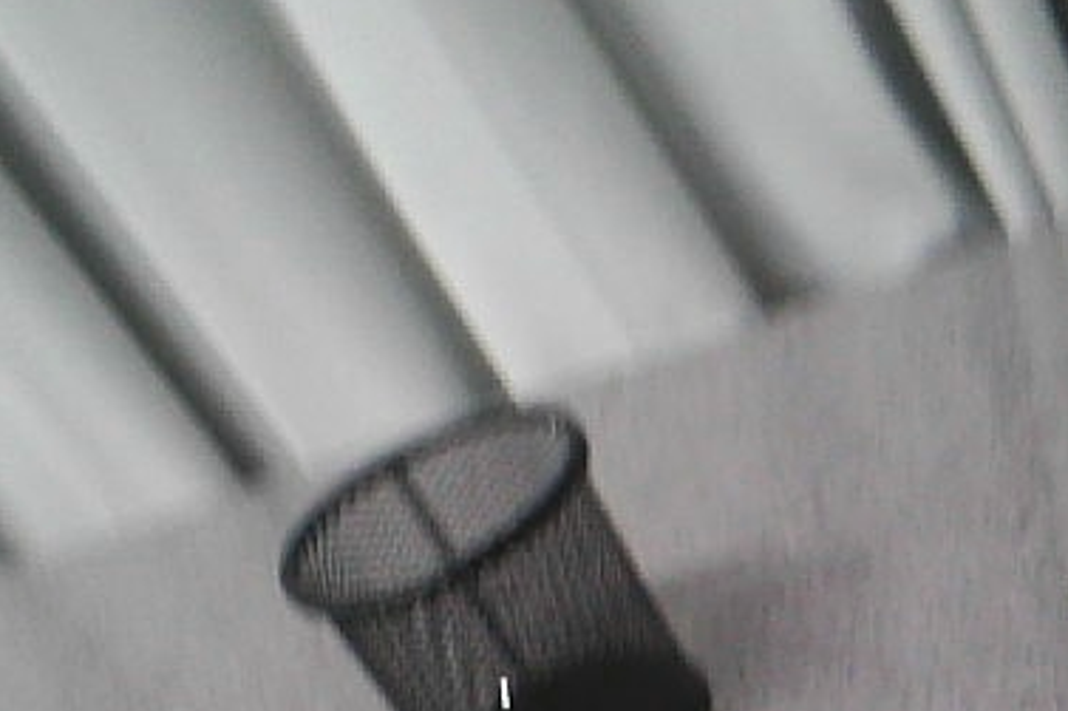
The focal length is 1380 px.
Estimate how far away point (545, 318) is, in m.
0.653
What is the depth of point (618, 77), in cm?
60.4
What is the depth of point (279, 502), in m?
0.664
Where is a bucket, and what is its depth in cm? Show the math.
Location: (500, 618)
Edges: (380, 693), (636, 565)
Size in pixels = √((636 - 380)² + (693 - 565)²) = 286 px
True size ≈ 7.4 cm
Distance = focal length · true size / size in pixels = 1380 · 7.4 / 286 = 35.7 cm
